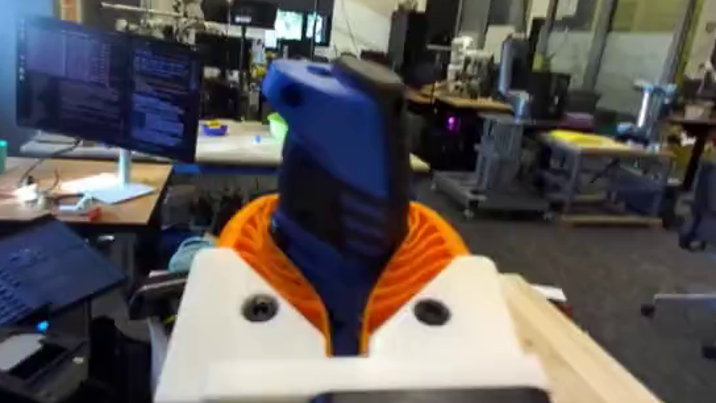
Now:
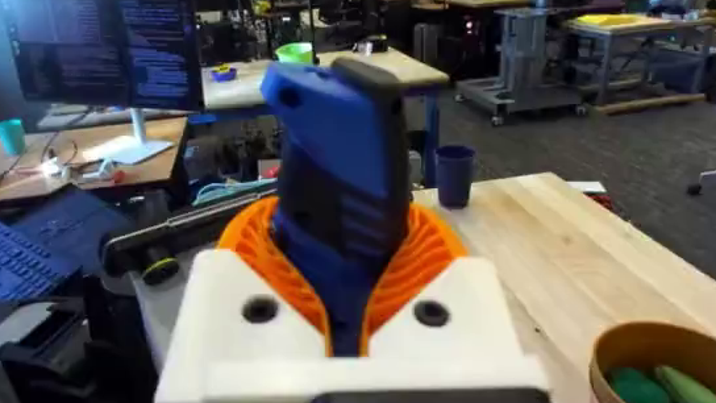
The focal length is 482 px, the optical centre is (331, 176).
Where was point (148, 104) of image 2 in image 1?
[137, 147]
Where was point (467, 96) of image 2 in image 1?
[442, 188]
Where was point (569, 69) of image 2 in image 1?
[540, 177]
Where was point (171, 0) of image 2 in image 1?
[183, 57]
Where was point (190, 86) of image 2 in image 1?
[184, 138]
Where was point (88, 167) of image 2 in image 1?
[66, 200]
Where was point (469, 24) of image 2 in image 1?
[451, 121]
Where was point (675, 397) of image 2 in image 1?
out of view
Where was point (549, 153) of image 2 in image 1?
[515, 253]
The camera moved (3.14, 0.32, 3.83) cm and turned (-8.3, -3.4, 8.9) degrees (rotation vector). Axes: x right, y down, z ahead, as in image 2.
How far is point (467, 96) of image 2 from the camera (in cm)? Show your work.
Same point in image 1: (442, 188)
Lens distortion: small
Without the rotation = (442, 188) rotated by (8.3, 3.4, -8.9) degrees = (469, 98)
Shift in x = 469 - 467 = 2 px, too small to triangulate
Depth ≈ 457.4 cm
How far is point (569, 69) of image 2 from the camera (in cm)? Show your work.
Same point in image 1: (540, 177)
Lens distortion: small
Without the rotation = (540, 177) rotated by (8.3, 3.4, -8.9) degrees = (570, 70)
Shift in x = 570 - 569 = 1 px, too small to triangulate
Depth ≈ 458.0 cm
